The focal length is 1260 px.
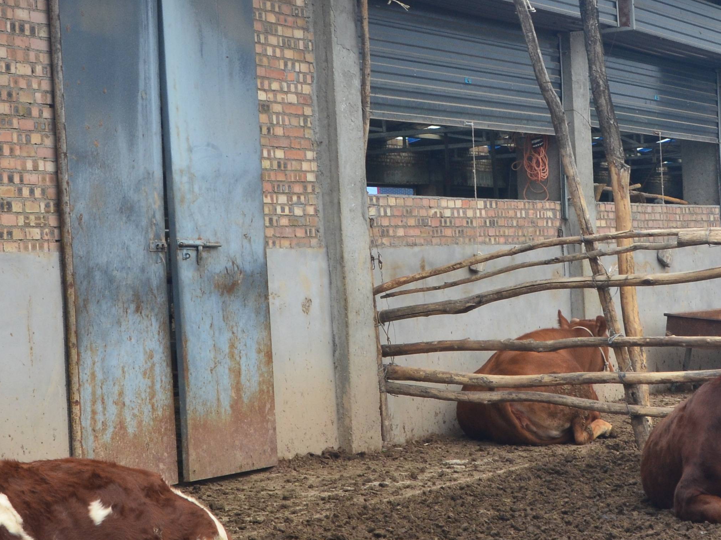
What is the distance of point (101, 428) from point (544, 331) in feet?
11.3

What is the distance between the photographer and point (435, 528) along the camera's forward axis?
600cm

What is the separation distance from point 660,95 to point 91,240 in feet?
22.9

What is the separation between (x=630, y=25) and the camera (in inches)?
419

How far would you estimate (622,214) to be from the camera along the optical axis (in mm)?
8429

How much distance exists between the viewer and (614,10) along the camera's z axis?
10741mm

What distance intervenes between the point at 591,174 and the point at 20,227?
19.0ft

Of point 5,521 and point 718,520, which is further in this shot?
point 718,520

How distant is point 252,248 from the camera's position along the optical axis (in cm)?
777

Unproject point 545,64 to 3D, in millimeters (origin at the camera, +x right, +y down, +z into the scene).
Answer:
(1469, -1637, 9888)

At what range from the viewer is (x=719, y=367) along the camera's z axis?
26.1 ft

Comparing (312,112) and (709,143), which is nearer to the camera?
(312,112)

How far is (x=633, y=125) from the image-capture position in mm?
11700

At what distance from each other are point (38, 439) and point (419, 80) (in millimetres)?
4154

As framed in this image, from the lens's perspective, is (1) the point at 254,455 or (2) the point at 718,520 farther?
(1) the point at 254,455

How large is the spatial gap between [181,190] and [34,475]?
3323mm

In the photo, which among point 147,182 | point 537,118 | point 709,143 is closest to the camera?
point 147,182

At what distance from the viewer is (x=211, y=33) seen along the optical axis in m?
7.65

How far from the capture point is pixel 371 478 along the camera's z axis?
7510 millimetres

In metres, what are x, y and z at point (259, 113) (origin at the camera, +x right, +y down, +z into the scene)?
(-0.63, -0.99, 8.00)

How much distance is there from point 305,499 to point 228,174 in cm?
203

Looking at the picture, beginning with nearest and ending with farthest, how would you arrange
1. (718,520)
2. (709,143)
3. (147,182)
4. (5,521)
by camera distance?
(5,521) → (718,520) → (147,182) → (709,143)

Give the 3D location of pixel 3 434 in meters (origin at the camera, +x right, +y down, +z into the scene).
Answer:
(-1.77, 0.82, 6.43)
